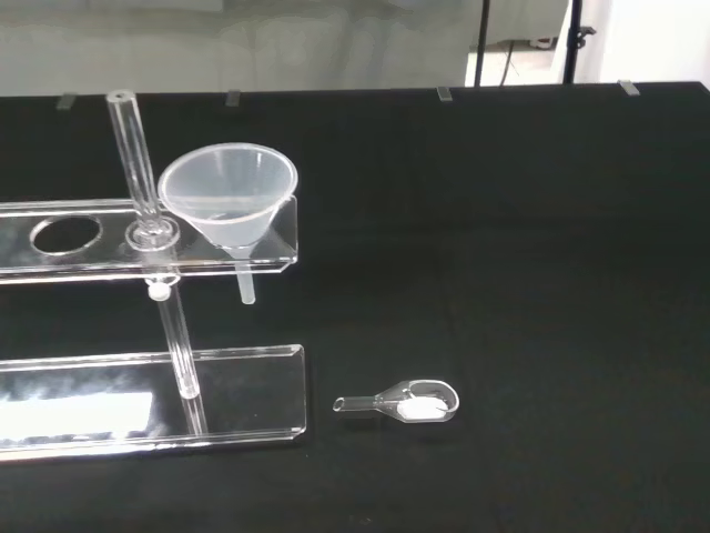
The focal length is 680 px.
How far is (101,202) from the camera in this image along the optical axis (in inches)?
19.31

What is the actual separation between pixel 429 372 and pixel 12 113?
2.285 ft

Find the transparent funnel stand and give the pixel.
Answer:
(68, 238)

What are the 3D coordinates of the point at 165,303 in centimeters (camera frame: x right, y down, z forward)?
(-14.2, 2.7, 50.3)

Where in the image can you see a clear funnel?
(229,204)

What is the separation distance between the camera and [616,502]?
52.8 centimetres

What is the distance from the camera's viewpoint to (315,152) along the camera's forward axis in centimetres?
88.6

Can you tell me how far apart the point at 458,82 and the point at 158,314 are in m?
0.860

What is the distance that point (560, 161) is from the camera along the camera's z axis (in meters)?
0.883

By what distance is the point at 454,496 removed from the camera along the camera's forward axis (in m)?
0.527

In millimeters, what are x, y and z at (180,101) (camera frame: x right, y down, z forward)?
(-254, -238, 974)

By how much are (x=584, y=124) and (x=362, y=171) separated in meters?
0.335

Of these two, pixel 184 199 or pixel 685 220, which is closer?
pixel 184 199

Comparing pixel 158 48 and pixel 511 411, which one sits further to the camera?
pixel 158 48

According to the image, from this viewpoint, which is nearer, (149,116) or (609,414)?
(609,414)

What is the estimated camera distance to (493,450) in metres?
0.559

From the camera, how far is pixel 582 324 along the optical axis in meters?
0.667

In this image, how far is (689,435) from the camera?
1.889 feet
